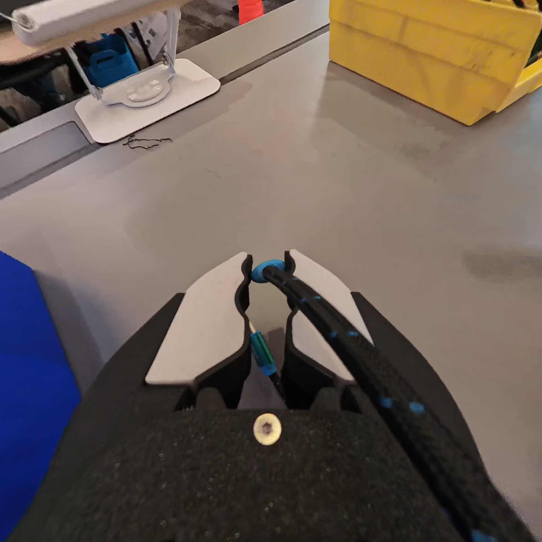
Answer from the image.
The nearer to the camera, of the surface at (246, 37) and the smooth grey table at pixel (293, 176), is the smooth grey table at pixel (293, 176).
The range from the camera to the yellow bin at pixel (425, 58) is 28.1cm.
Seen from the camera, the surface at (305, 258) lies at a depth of 11.7cm.
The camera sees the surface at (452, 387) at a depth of 16.8cm.
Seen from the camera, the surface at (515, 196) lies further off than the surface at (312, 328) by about 15.9cm.
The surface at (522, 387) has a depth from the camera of 16.4cm.
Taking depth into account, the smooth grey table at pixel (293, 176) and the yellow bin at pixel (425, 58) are 21.8cm apart.
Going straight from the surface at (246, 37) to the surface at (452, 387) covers 66.9cm.
